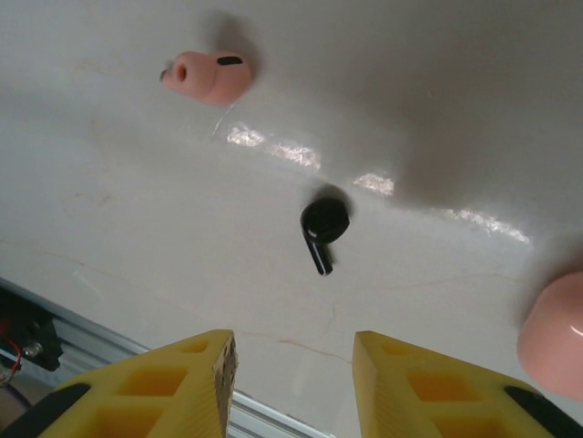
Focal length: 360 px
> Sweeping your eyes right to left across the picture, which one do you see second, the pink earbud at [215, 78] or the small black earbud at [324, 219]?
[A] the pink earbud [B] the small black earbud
[A]
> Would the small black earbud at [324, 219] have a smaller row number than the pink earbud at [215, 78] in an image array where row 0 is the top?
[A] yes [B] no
[B]
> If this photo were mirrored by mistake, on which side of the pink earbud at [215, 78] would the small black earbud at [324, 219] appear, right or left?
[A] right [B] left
[B]
